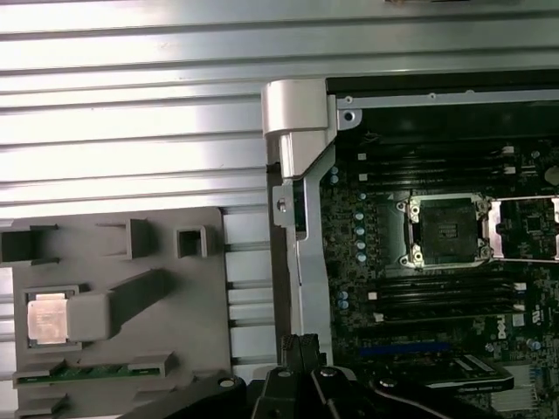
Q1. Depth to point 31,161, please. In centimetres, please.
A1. 36.4

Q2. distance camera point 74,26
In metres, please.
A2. 0.367

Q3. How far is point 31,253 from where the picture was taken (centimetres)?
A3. 35.0

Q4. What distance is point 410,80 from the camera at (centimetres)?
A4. 20.1

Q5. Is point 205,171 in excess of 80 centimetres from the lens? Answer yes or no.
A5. No

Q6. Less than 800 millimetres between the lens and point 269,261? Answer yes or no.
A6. Yes

